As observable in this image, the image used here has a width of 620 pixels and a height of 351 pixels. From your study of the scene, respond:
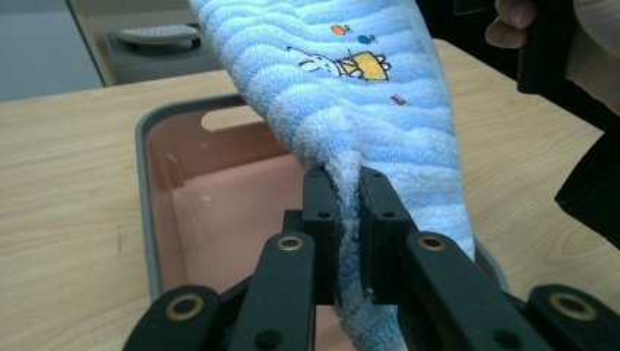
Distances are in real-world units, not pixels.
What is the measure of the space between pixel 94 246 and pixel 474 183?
1.315 feet

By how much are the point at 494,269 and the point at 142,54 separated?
195.2cm

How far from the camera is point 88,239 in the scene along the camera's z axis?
28.6 centimetres

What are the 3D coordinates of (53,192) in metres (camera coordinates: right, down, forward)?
(-0.260, 0.017, 0.319)

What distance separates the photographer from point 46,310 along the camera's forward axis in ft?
0.790

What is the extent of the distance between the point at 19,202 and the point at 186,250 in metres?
0.181

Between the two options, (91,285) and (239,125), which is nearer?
(91,285)

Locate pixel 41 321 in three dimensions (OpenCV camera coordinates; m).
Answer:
(-0.201, 0.109, 0.236)

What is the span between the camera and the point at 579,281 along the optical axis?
29.2 centimetres

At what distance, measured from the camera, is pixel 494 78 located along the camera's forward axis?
0.573 metres

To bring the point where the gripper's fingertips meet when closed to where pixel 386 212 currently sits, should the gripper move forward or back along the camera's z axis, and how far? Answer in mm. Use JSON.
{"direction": "back", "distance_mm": 36}

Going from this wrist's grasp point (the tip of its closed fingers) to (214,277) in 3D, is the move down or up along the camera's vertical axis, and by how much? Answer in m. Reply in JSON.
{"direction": "down", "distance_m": 0.078}

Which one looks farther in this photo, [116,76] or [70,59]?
[116,76]

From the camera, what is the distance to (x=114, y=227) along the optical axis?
296mm

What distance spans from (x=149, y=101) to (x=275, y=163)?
0.706 feet

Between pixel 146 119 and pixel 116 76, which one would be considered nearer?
pixel 146 119

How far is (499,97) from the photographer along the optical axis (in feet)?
1.723

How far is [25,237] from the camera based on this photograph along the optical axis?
0.282 meters

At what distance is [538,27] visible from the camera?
7.03 inches

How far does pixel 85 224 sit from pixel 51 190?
6.5 cm

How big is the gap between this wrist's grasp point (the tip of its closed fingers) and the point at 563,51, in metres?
0.172

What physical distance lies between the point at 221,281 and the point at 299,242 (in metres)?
0.220

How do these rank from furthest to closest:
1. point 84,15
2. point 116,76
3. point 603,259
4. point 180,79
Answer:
point 116,76 > point 84,15 > point 180,79 > point 603,259

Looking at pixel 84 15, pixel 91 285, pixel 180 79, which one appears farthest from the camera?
pixel 84 15

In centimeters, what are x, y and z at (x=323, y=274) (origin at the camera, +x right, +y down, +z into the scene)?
(0.3, 2.4, 7.7)

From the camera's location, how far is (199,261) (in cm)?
27.5

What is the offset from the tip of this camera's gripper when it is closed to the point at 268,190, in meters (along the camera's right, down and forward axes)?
(-0.054, 0.009, 0.225)
